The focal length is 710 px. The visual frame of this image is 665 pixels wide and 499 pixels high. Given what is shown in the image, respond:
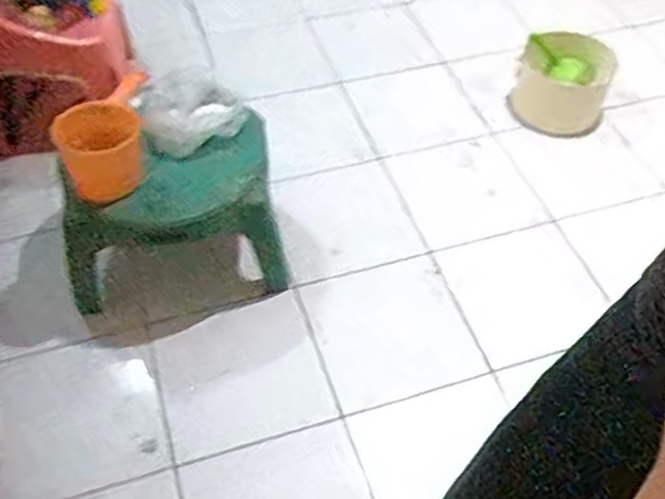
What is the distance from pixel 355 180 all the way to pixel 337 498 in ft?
2.230

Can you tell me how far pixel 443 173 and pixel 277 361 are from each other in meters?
0.623

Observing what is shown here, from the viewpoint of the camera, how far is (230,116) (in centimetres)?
123.3

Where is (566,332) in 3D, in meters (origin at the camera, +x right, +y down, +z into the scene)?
(0.500, 0.177, 1.508)

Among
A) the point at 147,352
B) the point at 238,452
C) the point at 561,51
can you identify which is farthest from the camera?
the point at 561,51

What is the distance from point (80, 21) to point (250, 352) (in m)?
0.721

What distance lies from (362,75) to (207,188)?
3.141 ft

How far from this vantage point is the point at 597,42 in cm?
170.7

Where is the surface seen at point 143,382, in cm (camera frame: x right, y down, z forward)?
(-33.5, 23.6, 125.0)

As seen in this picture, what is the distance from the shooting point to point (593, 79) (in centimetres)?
167.6

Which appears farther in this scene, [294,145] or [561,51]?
[561,51]

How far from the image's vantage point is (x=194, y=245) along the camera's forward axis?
4.220ft

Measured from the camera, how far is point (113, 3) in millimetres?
1462

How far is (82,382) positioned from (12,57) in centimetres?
61.7

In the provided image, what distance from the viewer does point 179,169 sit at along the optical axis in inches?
46.50

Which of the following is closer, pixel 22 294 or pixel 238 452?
pixel 238 452

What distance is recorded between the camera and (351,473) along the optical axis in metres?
1.179

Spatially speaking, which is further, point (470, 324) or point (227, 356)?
point (470, 324)

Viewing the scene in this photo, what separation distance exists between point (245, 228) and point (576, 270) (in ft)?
2.361

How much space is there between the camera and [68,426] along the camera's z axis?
121.2cm

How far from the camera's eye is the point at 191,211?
1.222 meters

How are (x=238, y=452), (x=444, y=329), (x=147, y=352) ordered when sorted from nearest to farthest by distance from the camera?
(x=238, y=452), (x=147, y=352), (x=444, y=329)

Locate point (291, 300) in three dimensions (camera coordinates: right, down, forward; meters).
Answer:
(-0.077, 0.095, 1.319)
